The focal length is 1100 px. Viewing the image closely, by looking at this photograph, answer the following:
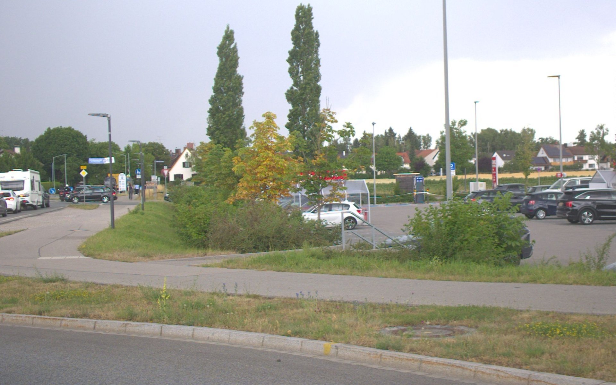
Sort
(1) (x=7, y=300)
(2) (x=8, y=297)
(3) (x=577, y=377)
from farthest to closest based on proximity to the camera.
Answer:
(2) (x=8, y=297)
(1) (x=7, y=300)
(3) (x=577, y=377)

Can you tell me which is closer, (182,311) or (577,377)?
(577,377)

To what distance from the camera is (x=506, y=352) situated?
380 inches

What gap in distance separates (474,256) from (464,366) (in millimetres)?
11623

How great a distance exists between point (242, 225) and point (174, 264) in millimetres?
5406

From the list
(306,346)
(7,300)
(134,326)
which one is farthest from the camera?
(7,300)

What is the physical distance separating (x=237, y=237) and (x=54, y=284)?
960 centimetres

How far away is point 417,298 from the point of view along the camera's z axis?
14.0 m

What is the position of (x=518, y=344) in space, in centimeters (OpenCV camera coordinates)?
(198, 144, 1023)

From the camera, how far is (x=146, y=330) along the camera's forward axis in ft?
39.7

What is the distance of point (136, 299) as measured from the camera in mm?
14766

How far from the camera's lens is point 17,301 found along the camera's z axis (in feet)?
49.2

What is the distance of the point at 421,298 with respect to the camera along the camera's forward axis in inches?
552

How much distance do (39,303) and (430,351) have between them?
680 centimetres

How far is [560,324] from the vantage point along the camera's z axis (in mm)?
11165

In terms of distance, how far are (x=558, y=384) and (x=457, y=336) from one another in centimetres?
294

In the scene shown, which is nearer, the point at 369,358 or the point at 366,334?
the point at 369,358

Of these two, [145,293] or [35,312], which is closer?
[35,312]

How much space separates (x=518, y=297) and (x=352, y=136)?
16054 mm

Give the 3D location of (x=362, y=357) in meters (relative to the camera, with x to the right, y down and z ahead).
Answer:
(0.50, 1.49, 9.71)

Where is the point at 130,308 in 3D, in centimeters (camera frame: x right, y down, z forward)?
(-219, 149, 1375)

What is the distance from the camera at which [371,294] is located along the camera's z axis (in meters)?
14.7

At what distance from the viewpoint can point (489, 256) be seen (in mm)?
20577
